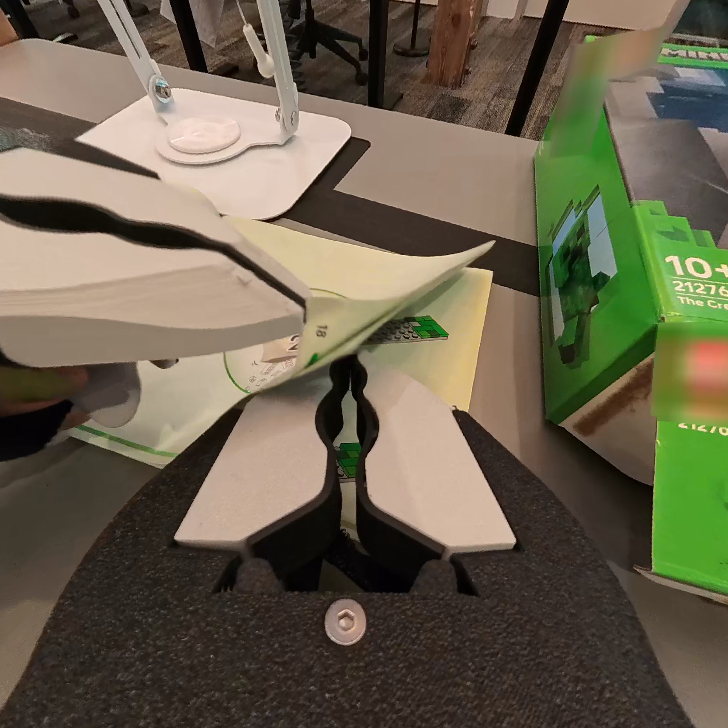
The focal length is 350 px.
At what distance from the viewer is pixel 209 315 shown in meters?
0.071

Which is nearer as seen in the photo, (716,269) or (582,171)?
(716,269)

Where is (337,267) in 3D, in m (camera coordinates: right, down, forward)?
(-0.018, -0.063, 0.233)

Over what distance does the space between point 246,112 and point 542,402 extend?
371 millimetres

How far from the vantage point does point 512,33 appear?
2.512 metres

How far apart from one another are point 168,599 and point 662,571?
119mm

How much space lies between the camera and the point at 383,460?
80 mm

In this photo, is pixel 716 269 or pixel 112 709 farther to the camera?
pixel 716 269

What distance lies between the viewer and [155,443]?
163 millimetres

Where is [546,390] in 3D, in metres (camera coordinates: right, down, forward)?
(0.091, 0.014, 0.181)

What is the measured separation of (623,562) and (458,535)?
12.8 cm

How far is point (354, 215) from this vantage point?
0.877 ft

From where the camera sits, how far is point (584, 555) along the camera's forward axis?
2.46 inches

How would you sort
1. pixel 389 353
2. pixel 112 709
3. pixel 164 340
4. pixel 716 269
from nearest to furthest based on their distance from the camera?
pixel 112 709
pixel 164 340
pixel 716 269
pixel 389 353

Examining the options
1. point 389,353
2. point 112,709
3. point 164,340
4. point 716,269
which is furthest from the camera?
point 389,353

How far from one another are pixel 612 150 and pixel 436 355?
0.405ft

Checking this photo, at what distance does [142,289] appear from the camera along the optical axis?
2.57 inches

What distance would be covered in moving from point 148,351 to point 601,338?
6.11 inches

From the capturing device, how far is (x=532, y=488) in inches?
2.93

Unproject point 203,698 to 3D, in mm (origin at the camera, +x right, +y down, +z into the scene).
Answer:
(-19, 40, 40)

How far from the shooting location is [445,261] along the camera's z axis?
0.234 m

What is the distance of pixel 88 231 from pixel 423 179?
26.8 cm
